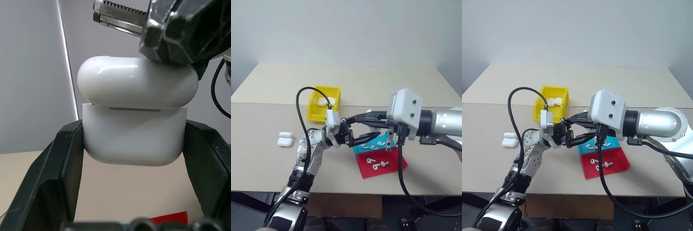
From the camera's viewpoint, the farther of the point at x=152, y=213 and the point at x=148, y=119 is the point at x=152, y=213.
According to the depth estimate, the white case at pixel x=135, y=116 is 8.3 cm from the camera.
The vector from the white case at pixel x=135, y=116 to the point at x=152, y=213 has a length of 25.6 cm.
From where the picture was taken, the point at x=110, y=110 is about 8.3 cm away.
